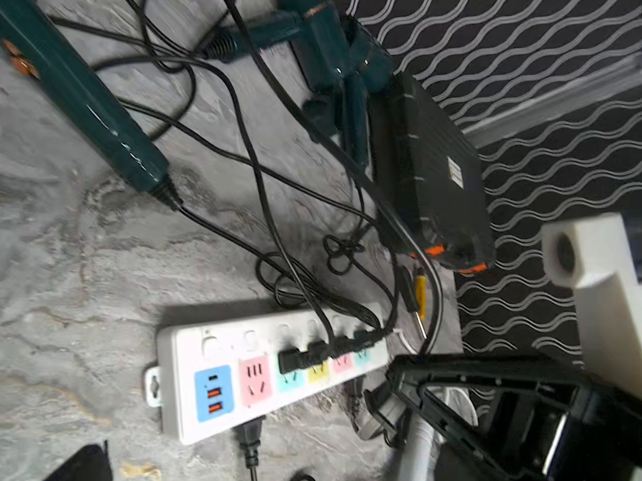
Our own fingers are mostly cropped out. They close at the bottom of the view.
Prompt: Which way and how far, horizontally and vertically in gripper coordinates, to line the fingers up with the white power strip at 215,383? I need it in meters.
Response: 0.045 meters left and 0.104 meters down

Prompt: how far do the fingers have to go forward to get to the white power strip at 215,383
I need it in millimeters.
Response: Around 136 millimeters

